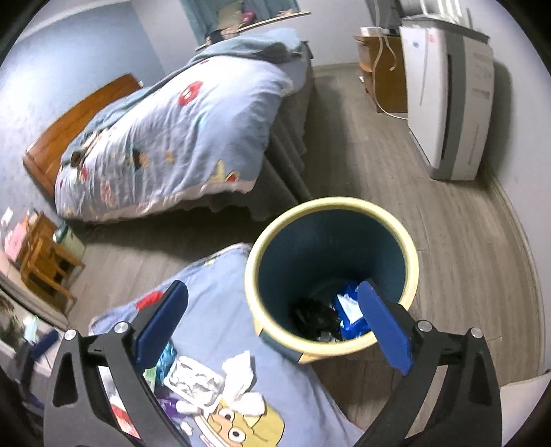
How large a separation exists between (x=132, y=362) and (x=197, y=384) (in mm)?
278

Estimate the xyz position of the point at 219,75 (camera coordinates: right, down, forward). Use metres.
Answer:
(-0.118, -0.333, 0.373)

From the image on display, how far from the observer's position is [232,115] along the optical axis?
1.056 ft

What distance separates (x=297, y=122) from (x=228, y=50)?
0.37 meters

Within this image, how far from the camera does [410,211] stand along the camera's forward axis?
582 millimetres

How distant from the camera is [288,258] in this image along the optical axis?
0.41 meters

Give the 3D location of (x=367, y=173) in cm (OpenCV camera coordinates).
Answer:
(36.9, -20.3, 74.8)

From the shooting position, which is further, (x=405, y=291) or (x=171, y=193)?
(x=171, y=193)

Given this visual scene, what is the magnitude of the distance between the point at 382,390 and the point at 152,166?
843mm

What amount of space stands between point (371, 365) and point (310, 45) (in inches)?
118.76

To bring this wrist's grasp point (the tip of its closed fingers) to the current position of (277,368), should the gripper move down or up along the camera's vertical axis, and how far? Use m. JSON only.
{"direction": "down", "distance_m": 0.157}

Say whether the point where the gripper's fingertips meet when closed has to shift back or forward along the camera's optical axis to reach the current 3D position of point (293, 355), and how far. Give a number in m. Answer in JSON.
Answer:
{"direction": "forward", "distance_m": 0.099}

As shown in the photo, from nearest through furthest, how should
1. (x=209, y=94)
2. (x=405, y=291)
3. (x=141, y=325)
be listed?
(x=141, y=325)
(x=405, y=291)
(x=209, y=94)

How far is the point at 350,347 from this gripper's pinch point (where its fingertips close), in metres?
0.16

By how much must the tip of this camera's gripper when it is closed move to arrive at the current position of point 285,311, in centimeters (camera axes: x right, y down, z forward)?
(2.4, 13.4, 26.7)

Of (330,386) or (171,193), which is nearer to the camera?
(330,386)

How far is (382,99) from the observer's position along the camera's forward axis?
95.4cm

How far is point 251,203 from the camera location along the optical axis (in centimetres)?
54.3

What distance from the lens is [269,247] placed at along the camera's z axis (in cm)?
35.6

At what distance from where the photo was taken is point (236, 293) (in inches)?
12.97

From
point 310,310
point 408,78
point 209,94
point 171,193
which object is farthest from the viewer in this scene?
point 408,78

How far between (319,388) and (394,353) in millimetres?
276

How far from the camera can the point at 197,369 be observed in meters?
0.25

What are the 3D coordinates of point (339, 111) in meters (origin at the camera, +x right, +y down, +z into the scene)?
(0.423, -0.719, 1.159)

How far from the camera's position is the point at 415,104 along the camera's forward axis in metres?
0.62

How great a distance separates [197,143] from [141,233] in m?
0.81
